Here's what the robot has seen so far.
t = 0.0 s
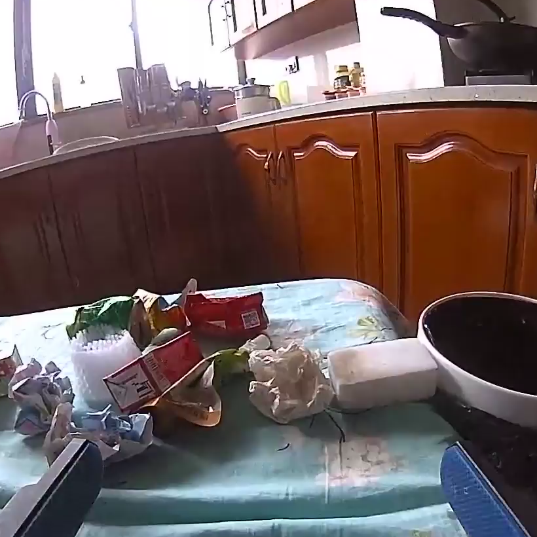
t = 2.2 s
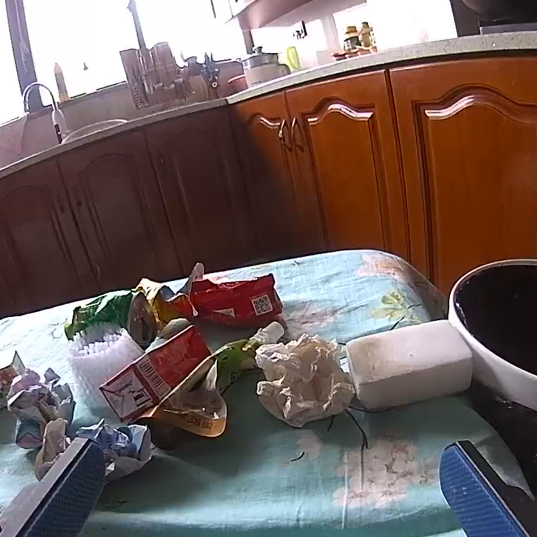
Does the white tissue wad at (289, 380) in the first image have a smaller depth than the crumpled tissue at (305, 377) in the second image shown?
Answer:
No.
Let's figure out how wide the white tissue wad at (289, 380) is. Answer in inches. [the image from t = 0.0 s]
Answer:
2 in.
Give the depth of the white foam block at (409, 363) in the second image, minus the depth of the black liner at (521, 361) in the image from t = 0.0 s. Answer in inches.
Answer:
-6 in.
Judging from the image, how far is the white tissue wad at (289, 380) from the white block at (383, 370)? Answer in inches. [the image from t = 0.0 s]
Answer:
3 in.
